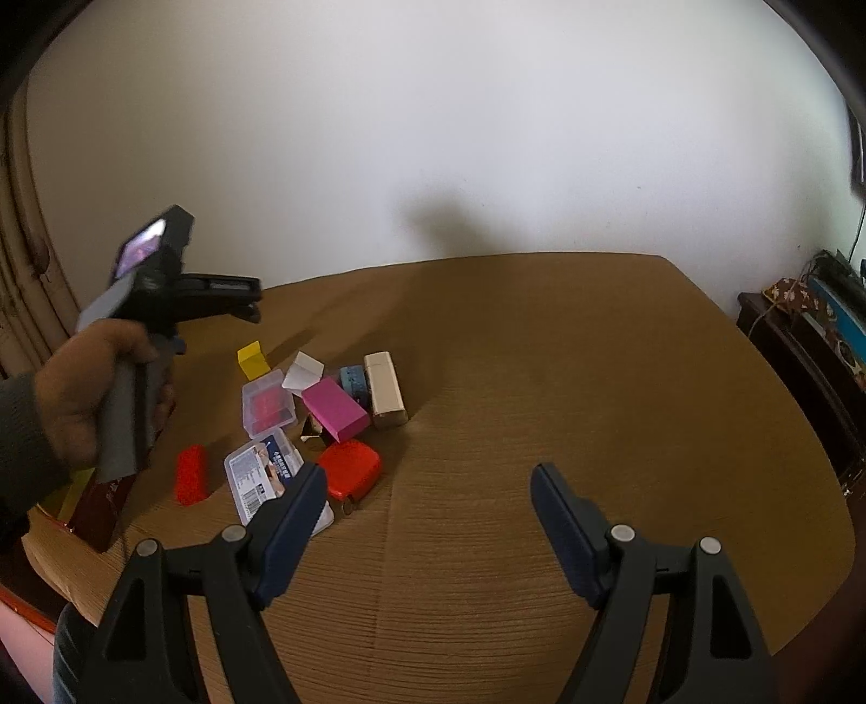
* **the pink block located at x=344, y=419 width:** 3 centimetres
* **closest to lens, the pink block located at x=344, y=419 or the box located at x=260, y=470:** The box
